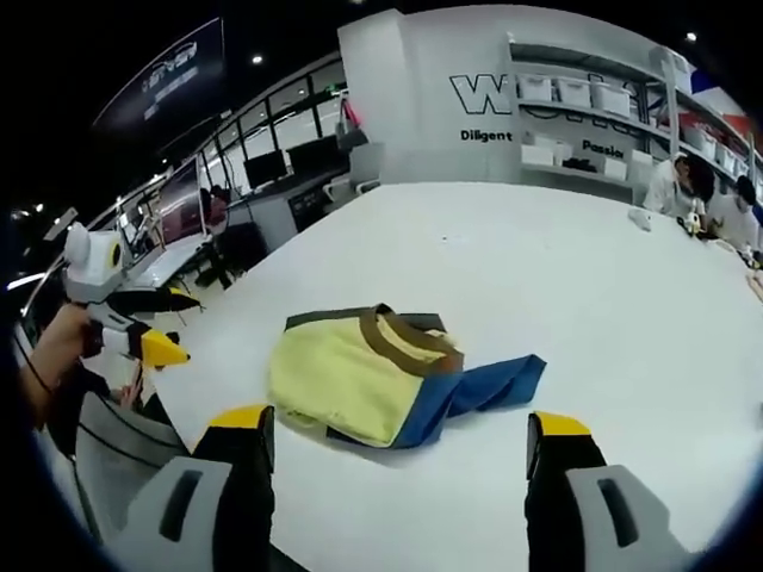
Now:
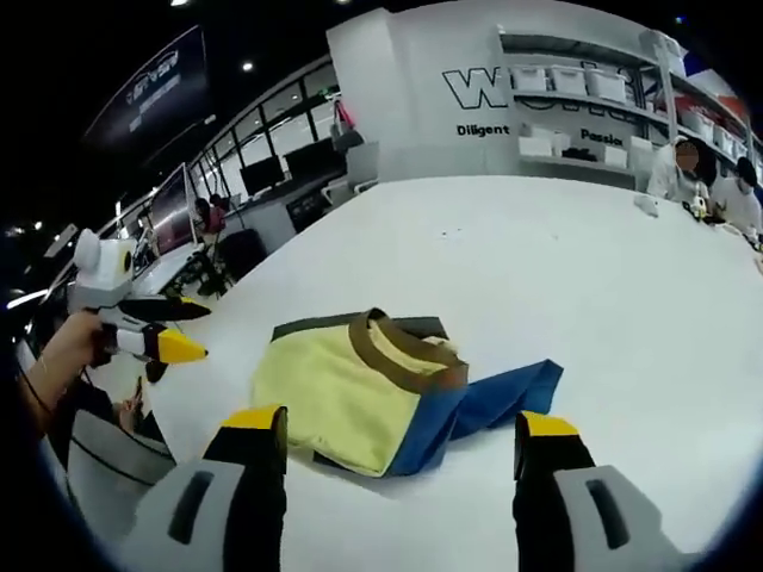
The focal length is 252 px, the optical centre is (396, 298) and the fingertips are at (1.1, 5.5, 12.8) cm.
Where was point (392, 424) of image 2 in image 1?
[399, 403]
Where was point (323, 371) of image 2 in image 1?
[336, 356]
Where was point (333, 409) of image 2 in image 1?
[347, 389]
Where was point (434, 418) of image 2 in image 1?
[434, 399]
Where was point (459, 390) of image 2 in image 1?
[455, 376]
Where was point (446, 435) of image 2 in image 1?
[443, 413]
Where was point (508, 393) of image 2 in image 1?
[498, 381]
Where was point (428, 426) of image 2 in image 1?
[429, 405]
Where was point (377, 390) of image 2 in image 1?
[385, 373]
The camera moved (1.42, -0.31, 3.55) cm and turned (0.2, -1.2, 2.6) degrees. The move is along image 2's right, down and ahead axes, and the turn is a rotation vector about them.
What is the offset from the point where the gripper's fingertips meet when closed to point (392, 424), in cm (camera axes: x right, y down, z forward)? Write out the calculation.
Same point in image 1: (399, 403)
Lens distortion: too large to triangulate
Depth by eye ≈ 17.2 cm
Right of the camera ≈ -0.3 cm
Down from the camera ≈ 9.5 cm
From the fingertips = (right, down, depth) - fingertips = (-0.3, 9.5, 17.2) - (1.1, 5.5, 12.8) = (-1.4, 4.0, 4.4) cm
Is that point where the fingertips would close? no
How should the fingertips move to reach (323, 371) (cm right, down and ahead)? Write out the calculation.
Same point in image 1: (336, 356)
Lens distortion: too large to triangulate
Depth by eye ≈ 22.1 cm
Right of the camera ≈ -6.8 cm
Down from the camera ≈ 6.8 cm
From the fingertips = (right, down, depth) - fingertips = (-6.8, 6.8, 22.1) - (1.1, 5.5, 12.8) = (-7.9, 1.3, 9.3) cm
Is that point where the fingertips would close? no
